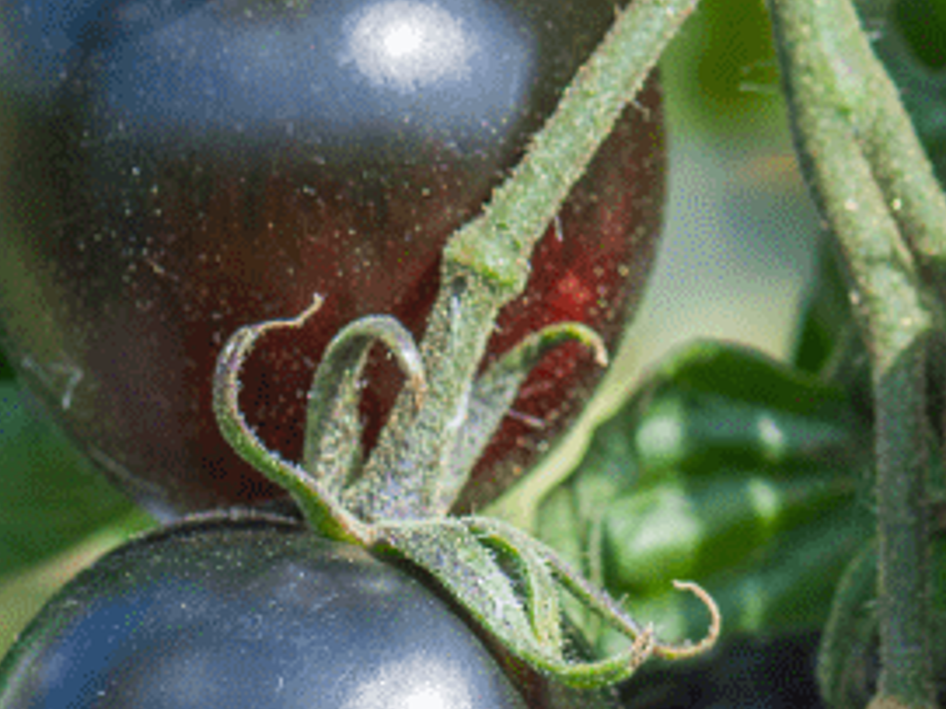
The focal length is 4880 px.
### how far away is the tomato calyx at (424, 515) from the camera in this shot
Report lengths in m.
~0.253m

### Depth difference? point (43, 497) vs. point (40, 71). Report lengths in m.
~0.066m

### Depth to point (685, 689), please. Report lengths in m.
~0.280m

